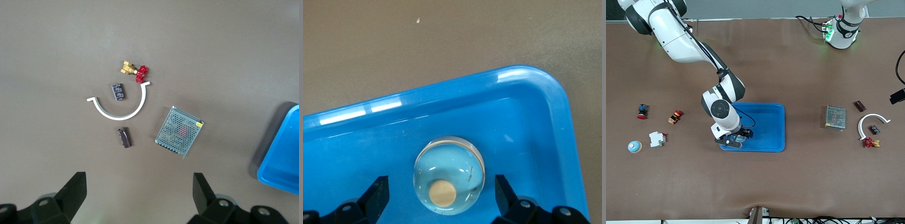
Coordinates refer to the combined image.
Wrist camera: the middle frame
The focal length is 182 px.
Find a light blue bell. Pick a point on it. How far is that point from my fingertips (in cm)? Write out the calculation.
Where the fingertips would meet: at (441, 178), depth ≈ 16.4 cm
Light blue bell: at (448, 175), depth ≈ 13.5 cm
Ahead = object depth - fingertip depth = 13.5 - 16.4 = -2.9 cm
Right of the fingertips ≈ 0.7 cm
Down from the fingertips ≈ -1.3 cm
Distance = √(ahead² + right² + down²) = √((-2.9)² + 0.7² + (-1.3)²) = 3.3 cm
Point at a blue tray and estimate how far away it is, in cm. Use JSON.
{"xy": [527, 121], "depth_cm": 15.8}
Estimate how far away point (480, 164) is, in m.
0.151
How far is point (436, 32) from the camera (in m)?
0.164
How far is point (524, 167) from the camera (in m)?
0.164
